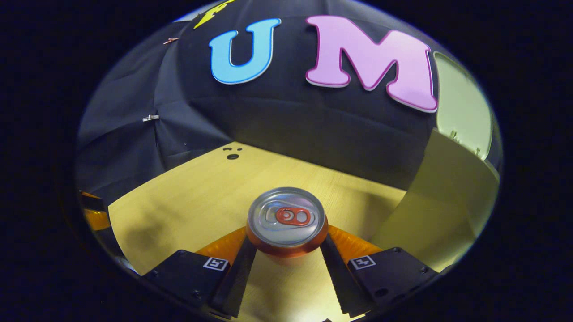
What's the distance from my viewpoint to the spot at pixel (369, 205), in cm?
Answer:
about 35.9 centimetres
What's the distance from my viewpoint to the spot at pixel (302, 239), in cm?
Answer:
about 8.0 centimetres
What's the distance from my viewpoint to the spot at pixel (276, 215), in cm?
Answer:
about 9.4 centimetres
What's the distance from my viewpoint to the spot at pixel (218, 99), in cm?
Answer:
about 50.8 centimetres
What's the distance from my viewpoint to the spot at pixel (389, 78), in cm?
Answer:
about 21.1 centimetres
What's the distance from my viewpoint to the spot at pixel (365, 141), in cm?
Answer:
about 37.3 centimetres
